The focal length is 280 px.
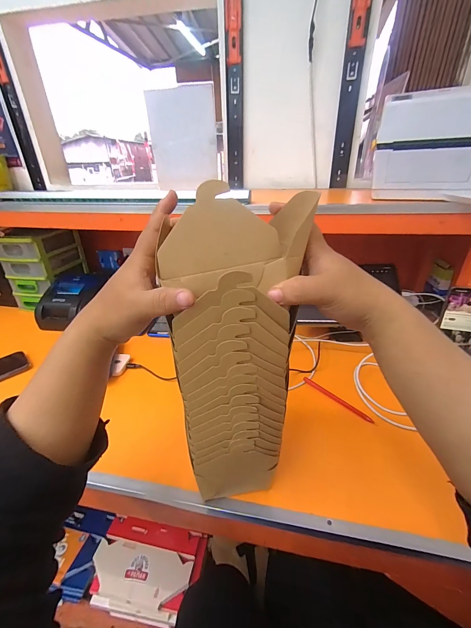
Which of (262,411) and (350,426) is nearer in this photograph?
(262,411)

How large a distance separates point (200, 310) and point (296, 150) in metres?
0.716

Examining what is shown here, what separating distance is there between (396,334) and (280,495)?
13.39 inches

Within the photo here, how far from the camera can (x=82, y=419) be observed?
0.240m

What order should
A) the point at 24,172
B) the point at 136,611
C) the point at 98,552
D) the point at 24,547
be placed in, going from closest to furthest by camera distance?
the point at 24,547
the point at 136,611
the point at 98,552
the point at 24,172

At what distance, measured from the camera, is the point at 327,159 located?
0.741 metres

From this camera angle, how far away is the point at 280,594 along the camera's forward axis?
0.691 metres

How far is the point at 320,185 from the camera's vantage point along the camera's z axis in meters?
0.771

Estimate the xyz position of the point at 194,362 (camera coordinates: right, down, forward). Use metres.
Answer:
(-0.035, 0.042, 0.239)

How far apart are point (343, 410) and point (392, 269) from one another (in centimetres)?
38.4

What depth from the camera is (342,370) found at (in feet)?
1.865

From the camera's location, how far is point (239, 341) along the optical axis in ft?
0.735

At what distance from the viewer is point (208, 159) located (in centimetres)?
63.5

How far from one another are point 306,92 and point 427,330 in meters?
0.723

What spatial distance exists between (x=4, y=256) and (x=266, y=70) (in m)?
0.851

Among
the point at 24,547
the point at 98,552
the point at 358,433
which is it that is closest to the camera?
the point at 24,547

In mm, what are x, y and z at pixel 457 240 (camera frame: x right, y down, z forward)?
(539, -177, 671)

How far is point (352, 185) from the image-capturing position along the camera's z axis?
76.4 centimetres

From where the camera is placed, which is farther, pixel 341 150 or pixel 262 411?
pixel 341 150

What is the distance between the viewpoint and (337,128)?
70.7 cm

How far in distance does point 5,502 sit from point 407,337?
0.331 meters

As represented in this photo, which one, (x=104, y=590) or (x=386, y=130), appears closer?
(x=386, y=130)

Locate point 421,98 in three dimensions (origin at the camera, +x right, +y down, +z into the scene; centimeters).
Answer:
(30.0, -34.8, 44.7)
